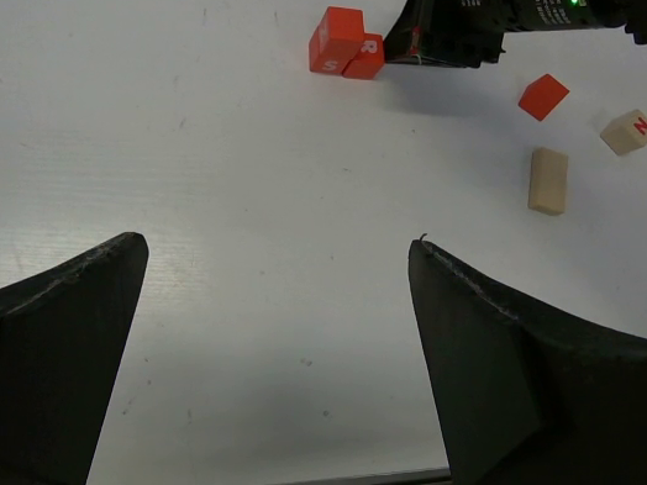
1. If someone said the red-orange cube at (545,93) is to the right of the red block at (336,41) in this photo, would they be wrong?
no
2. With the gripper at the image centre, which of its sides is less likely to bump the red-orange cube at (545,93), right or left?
left
